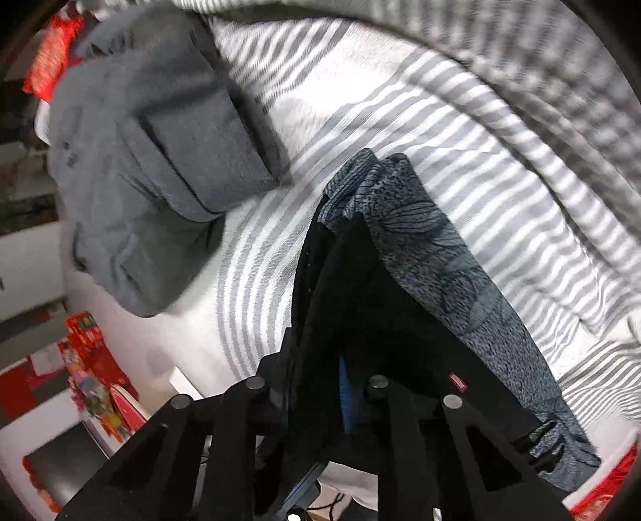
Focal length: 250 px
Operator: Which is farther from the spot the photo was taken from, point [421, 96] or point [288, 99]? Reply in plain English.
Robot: Between point [421, 96] and point [288, 99], the more distant from the lens is point [288, 99].
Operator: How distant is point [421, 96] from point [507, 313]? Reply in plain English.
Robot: Point [507, 313] and point [421, 96] are 155mm apart.
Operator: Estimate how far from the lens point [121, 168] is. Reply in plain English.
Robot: Looking through the camera, point [121, 168] is about 98mm away.
